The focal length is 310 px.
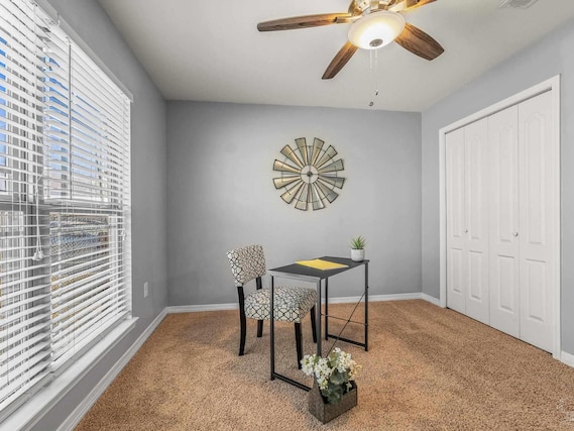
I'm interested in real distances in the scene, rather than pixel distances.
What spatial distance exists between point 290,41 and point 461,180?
235 centimetres

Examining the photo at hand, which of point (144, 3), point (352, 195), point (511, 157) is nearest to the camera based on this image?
point (144, 3)

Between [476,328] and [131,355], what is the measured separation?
310cm

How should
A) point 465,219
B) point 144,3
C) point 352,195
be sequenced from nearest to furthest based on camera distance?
point 144,3 → point 465,219 → point 352,195

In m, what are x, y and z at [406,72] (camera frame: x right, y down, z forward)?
(1.15, -1.39, 2.94)

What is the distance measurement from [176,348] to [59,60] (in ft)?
7.13

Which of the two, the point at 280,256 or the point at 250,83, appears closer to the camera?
the point at 250,83

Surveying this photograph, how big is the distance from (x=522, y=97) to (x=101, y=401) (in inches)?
151

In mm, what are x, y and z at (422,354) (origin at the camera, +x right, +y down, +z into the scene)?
(1069, 1100, 2397)

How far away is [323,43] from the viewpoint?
8.05 feet

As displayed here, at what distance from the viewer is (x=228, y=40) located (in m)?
2.41

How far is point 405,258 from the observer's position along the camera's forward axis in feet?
13.2

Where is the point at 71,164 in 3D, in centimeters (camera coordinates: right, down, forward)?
(-116, -28, 165)

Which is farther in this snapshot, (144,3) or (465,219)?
(465,219)

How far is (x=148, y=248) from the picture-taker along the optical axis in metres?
2.89

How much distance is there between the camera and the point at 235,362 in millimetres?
2311

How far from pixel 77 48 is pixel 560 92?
329 cm

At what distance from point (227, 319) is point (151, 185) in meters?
1.60

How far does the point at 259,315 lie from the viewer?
2.30 m

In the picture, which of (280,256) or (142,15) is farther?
(280,256)

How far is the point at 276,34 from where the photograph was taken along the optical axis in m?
2.32

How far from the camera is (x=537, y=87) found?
2.44 metres

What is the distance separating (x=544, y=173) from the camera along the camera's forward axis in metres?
2.43
